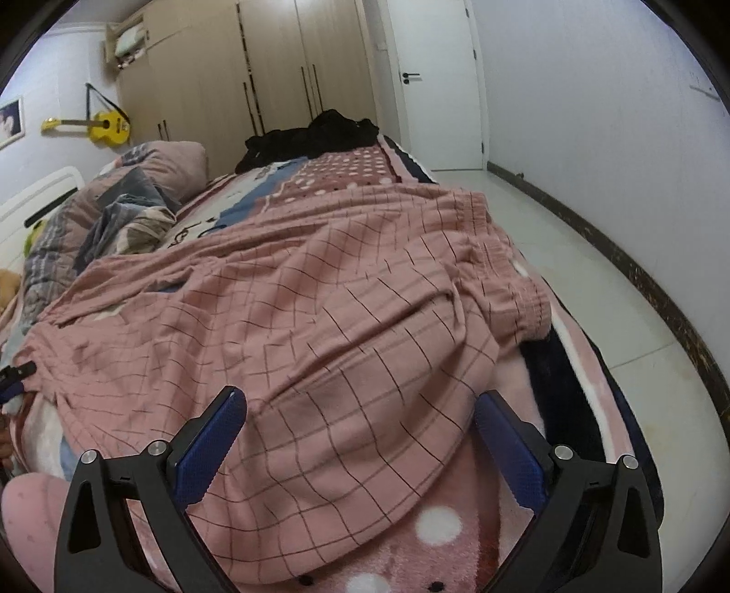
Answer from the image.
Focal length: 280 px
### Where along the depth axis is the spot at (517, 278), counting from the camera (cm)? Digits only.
14.3

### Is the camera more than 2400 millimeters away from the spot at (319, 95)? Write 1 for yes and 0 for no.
0

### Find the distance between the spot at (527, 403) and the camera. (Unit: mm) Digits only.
112

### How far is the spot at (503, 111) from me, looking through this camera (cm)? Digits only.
168.8

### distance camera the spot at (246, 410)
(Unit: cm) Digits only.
11.0

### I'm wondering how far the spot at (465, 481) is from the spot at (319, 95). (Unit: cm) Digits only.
215.3

